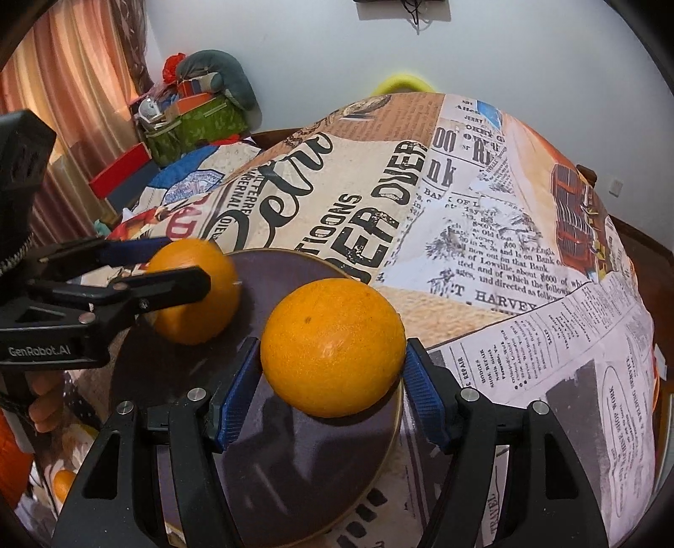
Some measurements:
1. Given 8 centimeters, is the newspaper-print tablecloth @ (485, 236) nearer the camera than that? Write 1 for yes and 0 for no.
0
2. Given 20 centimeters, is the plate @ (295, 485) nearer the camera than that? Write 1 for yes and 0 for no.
1
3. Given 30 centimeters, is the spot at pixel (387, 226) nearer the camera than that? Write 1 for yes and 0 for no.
1
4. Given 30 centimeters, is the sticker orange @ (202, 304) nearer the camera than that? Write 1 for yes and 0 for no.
1
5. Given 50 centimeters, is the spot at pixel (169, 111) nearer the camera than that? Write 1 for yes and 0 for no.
0
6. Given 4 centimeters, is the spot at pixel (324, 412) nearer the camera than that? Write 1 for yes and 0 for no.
0
